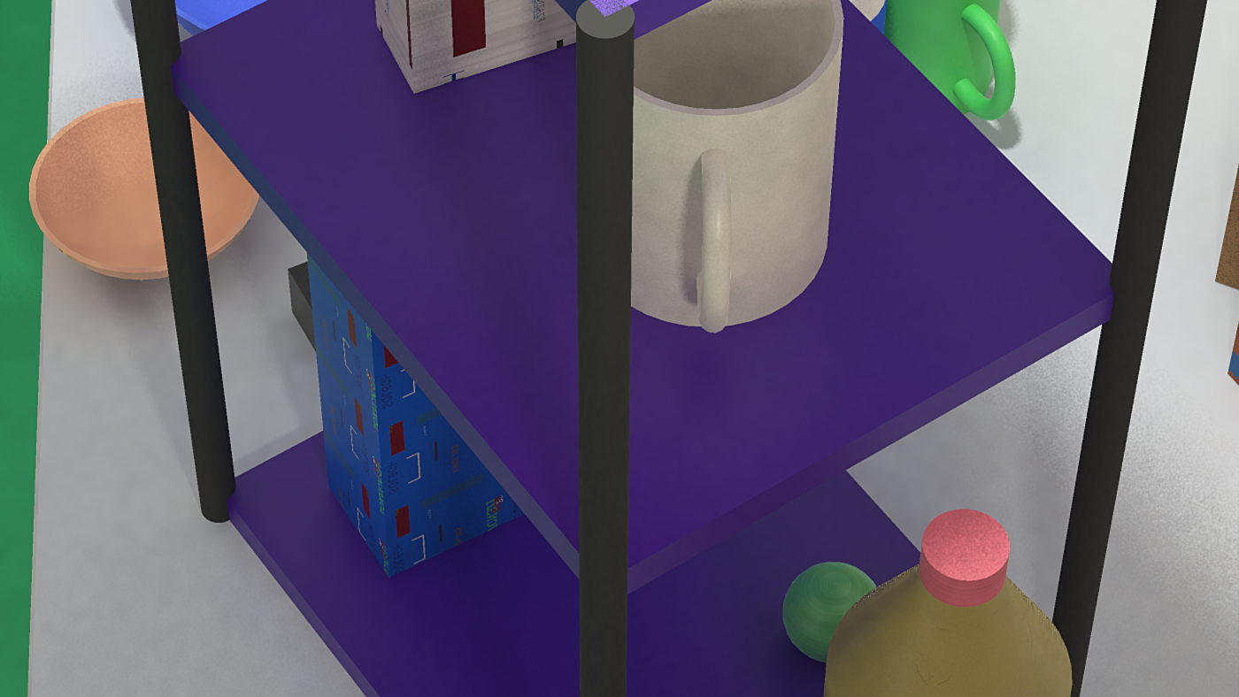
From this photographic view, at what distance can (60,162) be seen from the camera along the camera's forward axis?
1786 mm

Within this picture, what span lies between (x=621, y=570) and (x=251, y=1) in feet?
2.174

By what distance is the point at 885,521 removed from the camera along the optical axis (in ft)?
5.467

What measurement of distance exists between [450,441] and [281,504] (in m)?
0.111

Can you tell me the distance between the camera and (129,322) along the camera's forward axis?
1753mm

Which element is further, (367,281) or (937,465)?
(937,465)

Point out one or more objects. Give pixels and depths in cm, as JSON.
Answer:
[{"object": "ball", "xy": [821, 604], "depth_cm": 159.0}, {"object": "mug", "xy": [733, 168], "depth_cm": 130.5}]

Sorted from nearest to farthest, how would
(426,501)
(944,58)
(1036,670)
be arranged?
(1036,670), (426,501), (944,58)

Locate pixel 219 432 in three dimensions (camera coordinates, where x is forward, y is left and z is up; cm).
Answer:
(163.4, 17.2, -3.6)

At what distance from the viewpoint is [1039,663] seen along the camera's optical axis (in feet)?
4.375

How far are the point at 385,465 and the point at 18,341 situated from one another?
1.114 meters

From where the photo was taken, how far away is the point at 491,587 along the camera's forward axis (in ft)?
5.391

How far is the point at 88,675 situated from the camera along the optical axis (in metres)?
1.633

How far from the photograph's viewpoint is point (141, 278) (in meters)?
1.741

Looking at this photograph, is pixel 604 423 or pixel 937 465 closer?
pixel 604 423

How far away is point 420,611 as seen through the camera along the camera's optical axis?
163.5 centimetres

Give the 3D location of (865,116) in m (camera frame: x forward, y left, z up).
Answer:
(1.436, -0.093, 0.088)

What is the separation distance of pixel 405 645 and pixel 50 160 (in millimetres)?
319
